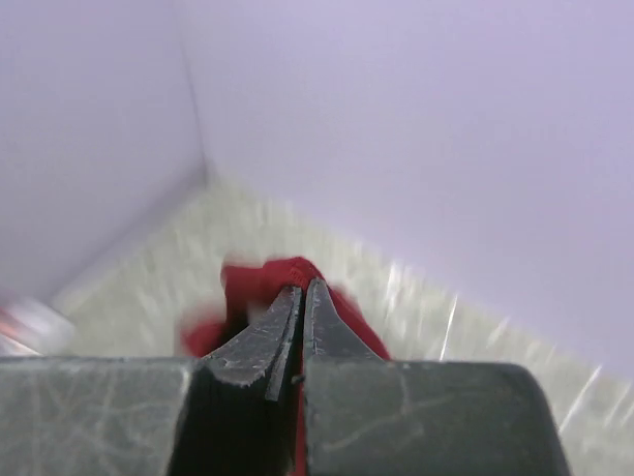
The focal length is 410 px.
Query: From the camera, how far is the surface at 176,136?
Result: 0.779 meters
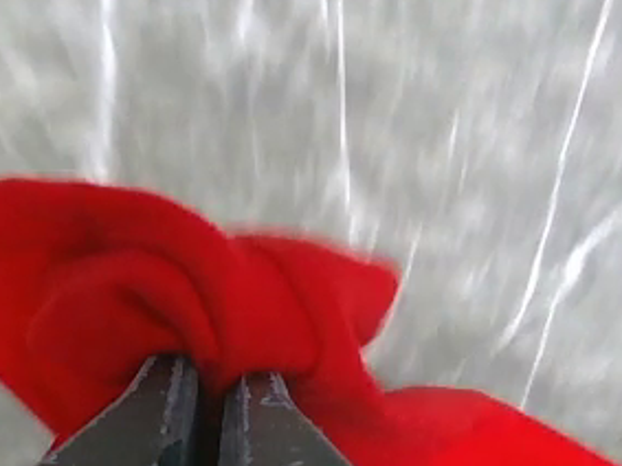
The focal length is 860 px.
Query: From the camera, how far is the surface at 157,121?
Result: 0.336 meters
